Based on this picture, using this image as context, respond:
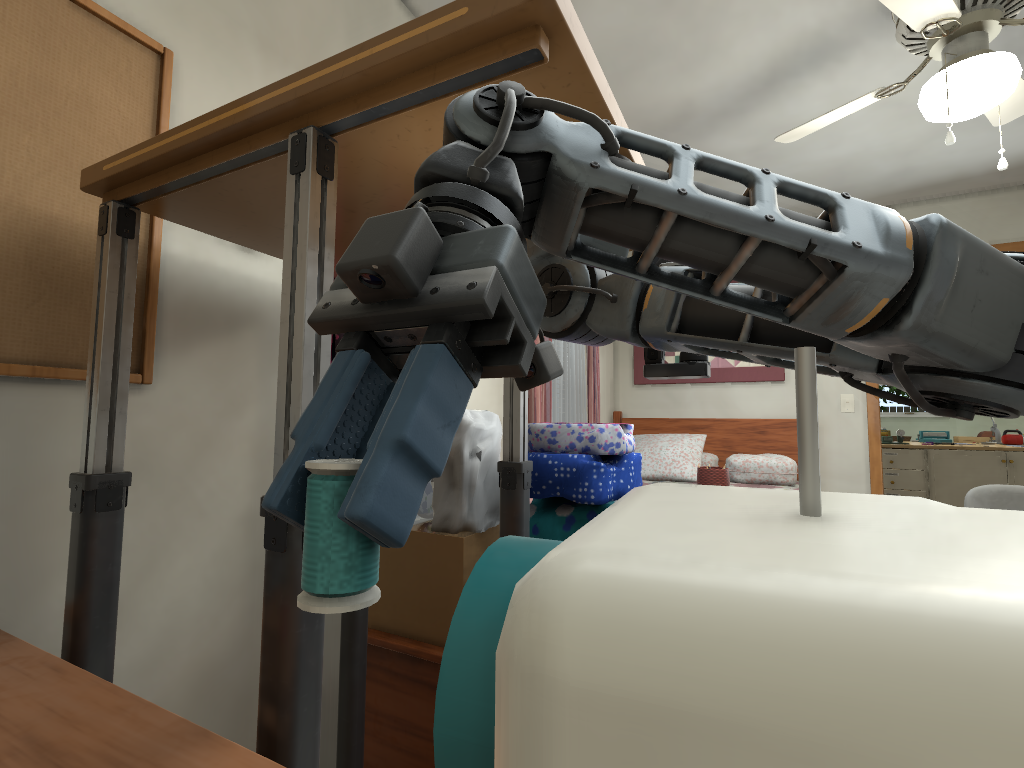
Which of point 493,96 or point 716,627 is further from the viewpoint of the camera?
point 493,96

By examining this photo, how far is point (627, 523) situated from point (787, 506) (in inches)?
2.34

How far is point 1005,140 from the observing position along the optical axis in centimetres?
236.2

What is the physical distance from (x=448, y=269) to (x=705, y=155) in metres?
0.18

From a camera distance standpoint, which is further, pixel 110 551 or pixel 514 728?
pixel 110 551

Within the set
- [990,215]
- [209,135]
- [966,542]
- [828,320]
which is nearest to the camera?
[966,542]

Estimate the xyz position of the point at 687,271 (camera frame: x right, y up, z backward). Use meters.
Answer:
(0.184, 0.118, -0.513)

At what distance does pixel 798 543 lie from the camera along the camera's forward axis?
10.0cm

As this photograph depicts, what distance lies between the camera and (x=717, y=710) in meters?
0.07

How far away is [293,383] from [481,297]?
387 millimetres

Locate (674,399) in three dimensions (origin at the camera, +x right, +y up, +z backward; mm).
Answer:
(1186, -113, -3575)

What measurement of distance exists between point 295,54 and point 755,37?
5.108 ft

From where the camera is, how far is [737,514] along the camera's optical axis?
0.13 meters

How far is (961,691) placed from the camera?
0.204ft

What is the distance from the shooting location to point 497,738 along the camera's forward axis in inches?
3.60

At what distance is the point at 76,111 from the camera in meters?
0.82

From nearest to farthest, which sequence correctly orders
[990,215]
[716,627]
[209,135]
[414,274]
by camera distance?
[716,627] → [414,274] → [209,135] → [990,215]

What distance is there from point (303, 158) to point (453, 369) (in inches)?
17.51

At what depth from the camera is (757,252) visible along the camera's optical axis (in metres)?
0.29

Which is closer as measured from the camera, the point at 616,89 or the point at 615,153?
the point at 615,153

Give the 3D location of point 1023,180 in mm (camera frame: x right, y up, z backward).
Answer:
(2867, 1141, -2746)

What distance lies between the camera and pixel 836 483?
309.2cm

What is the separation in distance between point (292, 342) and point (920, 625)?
0.54 metres
